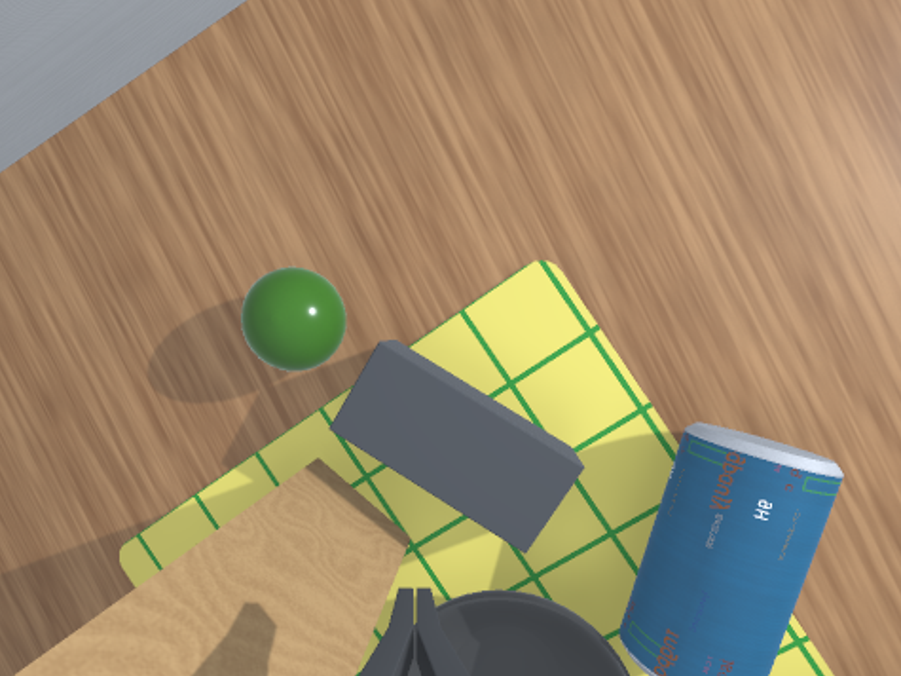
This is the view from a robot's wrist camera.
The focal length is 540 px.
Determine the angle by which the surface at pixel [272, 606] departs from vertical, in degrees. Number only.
0
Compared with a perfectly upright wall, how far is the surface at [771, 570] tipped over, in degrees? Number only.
82
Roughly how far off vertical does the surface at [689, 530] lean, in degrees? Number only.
36
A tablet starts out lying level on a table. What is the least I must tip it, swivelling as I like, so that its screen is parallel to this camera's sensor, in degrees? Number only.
5
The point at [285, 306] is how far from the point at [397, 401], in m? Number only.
0.07
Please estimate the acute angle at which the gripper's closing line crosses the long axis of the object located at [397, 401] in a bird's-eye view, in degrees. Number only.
31
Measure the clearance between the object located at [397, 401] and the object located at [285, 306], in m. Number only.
0.02
